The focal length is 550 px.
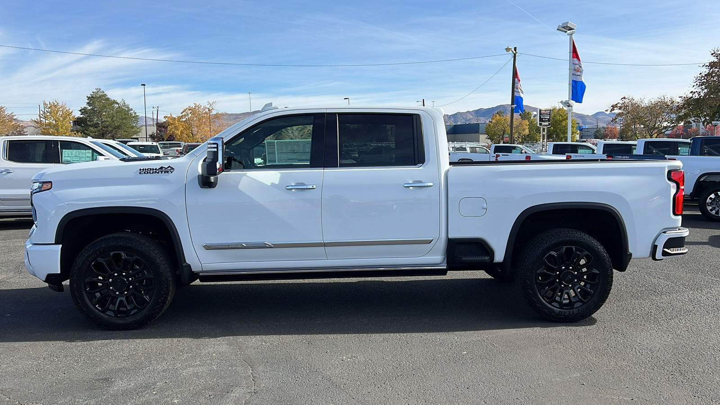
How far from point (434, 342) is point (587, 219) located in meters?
1.97

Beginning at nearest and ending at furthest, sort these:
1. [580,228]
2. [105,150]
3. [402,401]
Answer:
[402,401] → [580,228] → [105,150]

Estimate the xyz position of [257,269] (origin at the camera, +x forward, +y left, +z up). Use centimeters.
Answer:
(482, 89, -58)

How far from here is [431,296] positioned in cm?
595

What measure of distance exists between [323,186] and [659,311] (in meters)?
3.47

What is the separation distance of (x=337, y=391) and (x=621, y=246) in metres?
2.97

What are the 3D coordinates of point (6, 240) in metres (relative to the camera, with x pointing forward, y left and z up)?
(9.60, 6.13, -0.67)

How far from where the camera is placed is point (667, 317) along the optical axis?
514 centimetres

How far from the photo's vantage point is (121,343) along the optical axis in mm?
4578

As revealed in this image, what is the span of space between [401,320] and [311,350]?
1060 mm

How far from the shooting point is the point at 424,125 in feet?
16.3

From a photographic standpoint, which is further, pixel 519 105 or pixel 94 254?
pixel 519 105

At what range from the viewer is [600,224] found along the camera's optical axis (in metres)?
5.18

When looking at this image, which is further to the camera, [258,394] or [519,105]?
[519,105]

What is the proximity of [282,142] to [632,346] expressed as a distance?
334cm

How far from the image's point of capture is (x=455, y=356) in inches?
166

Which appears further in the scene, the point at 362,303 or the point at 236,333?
the point at 362,303

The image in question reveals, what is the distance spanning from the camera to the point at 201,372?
397 centimetres

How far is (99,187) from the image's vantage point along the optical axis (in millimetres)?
4660

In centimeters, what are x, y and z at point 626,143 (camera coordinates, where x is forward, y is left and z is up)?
(1617, -778, 173)

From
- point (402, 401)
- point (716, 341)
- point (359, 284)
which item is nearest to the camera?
point (402, 401)

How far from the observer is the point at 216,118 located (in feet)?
245

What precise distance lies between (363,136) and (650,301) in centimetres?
342
